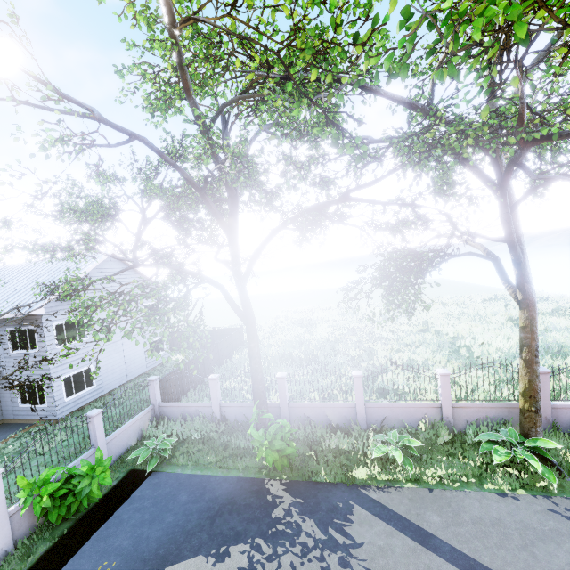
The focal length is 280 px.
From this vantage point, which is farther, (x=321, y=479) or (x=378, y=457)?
(x=378, y=457)

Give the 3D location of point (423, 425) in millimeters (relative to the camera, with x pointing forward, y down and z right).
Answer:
(11484, 5652, 5581)

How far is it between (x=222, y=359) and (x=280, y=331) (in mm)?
10500

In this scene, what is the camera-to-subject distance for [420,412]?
37.9ft

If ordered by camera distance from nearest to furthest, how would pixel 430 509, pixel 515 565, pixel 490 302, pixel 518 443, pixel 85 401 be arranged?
pixel 515 565, pixel 430 509, pixel 518 443, pixel 85 401, pixel 490 302

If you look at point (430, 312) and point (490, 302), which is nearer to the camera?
point (430, 312)

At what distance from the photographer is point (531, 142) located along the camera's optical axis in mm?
5148

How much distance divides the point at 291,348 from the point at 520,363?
16.2 meters

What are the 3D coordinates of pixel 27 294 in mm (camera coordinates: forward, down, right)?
(16141, 530, -14602)

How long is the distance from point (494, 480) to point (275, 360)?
13928mm

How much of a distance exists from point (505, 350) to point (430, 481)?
39.7 feet

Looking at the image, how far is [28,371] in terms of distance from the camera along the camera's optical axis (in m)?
15.4

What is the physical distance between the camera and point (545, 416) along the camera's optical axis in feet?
34.4

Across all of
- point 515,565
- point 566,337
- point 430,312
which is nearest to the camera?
point 515,565

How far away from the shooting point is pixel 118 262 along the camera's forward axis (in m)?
20.2

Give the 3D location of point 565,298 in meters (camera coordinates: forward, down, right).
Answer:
(30.81, 1.49, 30.38)

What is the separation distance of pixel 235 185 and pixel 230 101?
8.78ft

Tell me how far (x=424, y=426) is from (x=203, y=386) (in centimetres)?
1243

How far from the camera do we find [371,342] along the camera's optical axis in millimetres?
23375

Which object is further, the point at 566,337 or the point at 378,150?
the point at 566,337

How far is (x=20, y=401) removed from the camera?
1570 centimetres

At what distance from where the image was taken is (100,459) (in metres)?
9.07

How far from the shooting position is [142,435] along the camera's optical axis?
13102 mm
